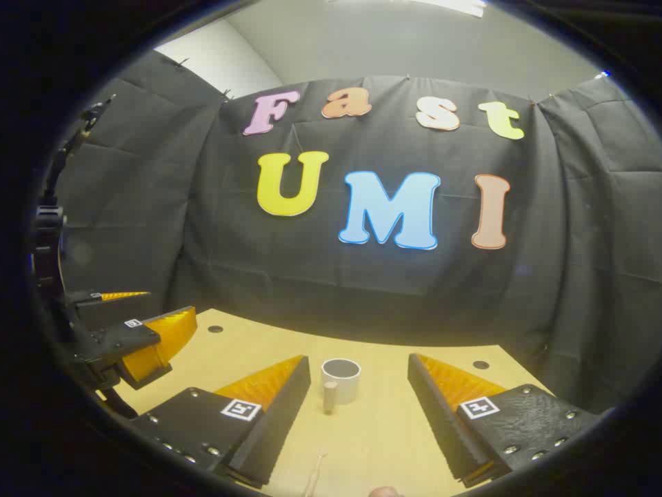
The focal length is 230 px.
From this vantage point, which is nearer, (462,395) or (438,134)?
(462,395)

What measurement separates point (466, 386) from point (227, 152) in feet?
3.906

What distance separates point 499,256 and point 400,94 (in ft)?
2.998

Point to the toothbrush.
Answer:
(314, 474)

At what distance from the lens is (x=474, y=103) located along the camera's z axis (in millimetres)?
664

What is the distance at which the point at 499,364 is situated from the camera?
0.422 meters

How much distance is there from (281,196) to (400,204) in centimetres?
46.5

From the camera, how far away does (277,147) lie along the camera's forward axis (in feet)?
2.838

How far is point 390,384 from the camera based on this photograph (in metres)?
0.421

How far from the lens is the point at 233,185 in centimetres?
89.9

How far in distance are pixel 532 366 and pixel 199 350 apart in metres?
1.193

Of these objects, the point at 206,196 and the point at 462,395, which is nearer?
the point at 462,395

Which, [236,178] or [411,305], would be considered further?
[236,178]

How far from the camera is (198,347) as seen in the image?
0.481 m

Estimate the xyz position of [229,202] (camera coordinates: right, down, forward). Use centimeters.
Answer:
(-45.8, -23.1, 90.1)

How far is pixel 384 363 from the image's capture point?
0.522m

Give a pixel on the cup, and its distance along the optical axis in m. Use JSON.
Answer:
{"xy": [340, 379], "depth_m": 0.342}

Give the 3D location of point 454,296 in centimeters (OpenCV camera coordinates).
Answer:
(44.0, 19.8, 69.2)

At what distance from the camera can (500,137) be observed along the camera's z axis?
629 mm
